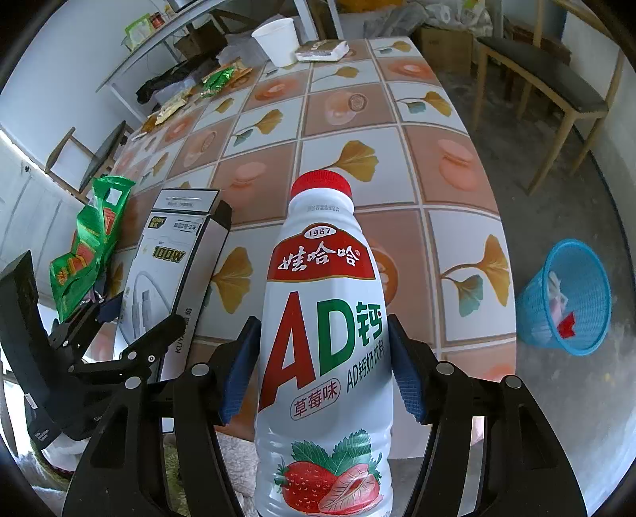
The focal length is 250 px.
(1) Which object has the greater depth, the surface at (361,80) or the surface at (183,247)?
Solution: surface at (361,80)
(2) Can you tell me which is farther away, the surface at (147,260) or the surface at (229,165)?
Solution: surface at (229,165)
(3) the depth at the surface at (167,230), in mm? Number only.
Solution: 176
(4) Find which of the surface at (176,152) and the surface at (431,193) lies farther from the camera.
Solution: surface at (176,152)
